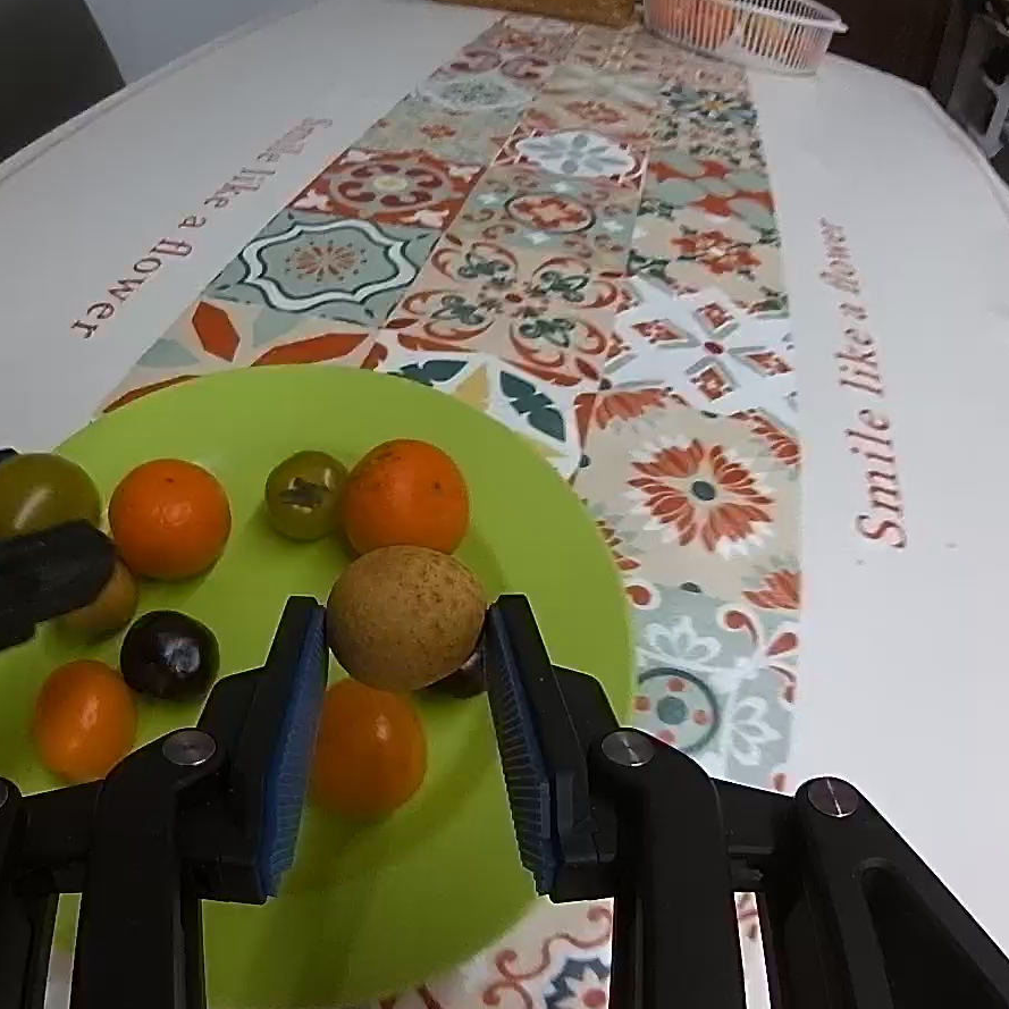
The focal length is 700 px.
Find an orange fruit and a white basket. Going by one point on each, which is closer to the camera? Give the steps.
Orange fruit: pixel (166, 515), depth ≈ 20.0 cm
White basket: pixel (721, 13), depth ≈ 61.0 cm
Depths: 20.0 < 61.0
Closer: orange fruit
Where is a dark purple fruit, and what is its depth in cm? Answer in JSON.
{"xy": [171, 653], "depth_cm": 18.0}
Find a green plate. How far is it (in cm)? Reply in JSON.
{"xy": [386, 905], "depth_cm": 14.3}
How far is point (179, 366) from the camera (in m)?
0.301
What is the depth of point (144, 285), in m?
0.348
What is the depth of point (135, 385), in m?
0.294
